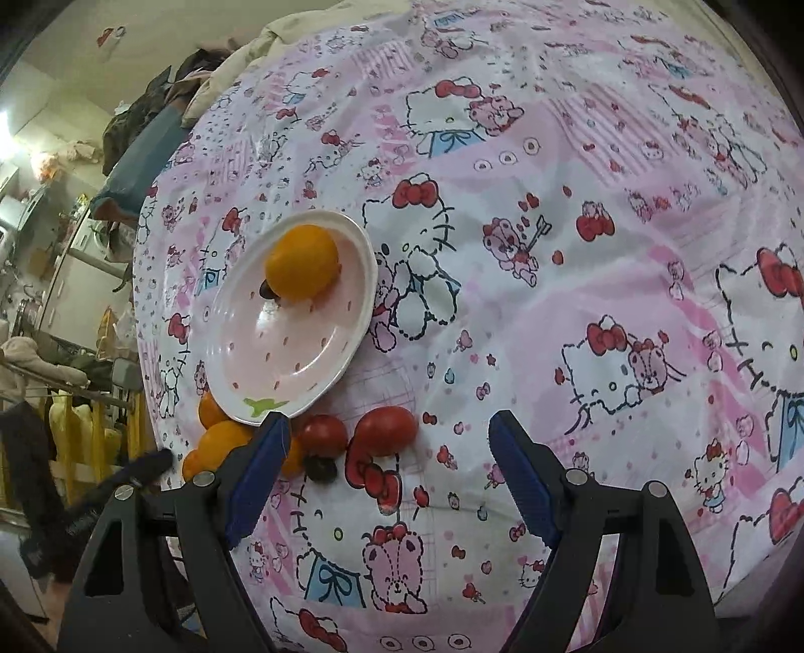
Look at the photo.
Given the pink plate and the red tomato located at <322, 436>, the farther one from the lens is the pink plate.
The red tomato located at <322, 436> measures 34mm across.
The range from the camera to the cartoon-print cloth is 172mm.
